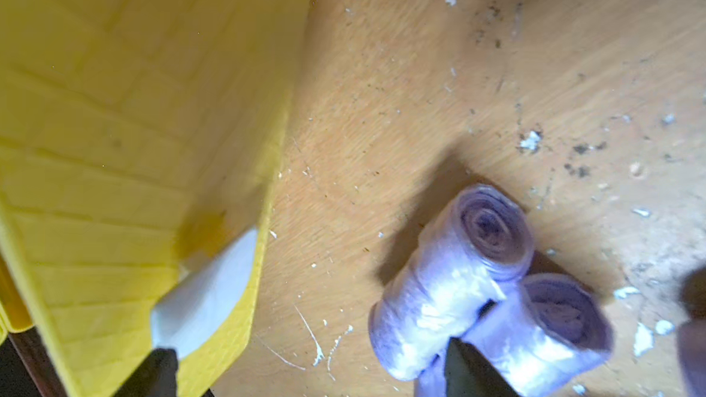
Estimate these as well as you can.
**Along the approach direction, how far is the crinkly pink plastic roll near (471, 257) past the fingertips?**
Something like 4.9 centimeters.

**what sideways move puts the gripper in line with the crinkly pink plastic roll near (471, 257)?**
Approximately 6.0 centimeters right.

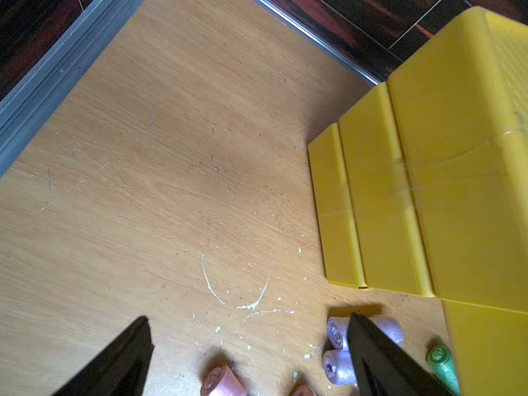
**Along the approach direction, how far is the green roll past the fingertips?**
Something like 13.6 centimeters.

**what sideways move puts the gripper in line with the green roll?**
Approximately 29.5 centimeters right.

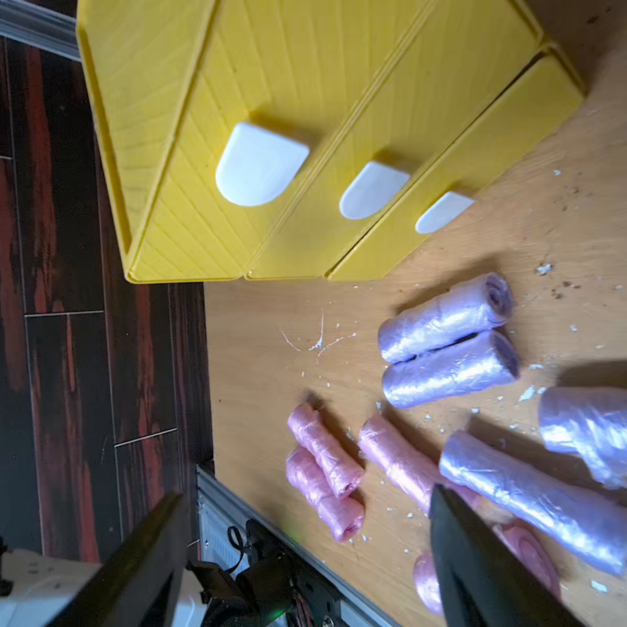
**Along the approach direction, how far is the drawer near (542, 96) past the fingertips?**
Something like 15.5 centimeters.

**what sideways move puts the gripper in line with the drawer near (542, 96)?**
Approximately 12.8 centimeters right.

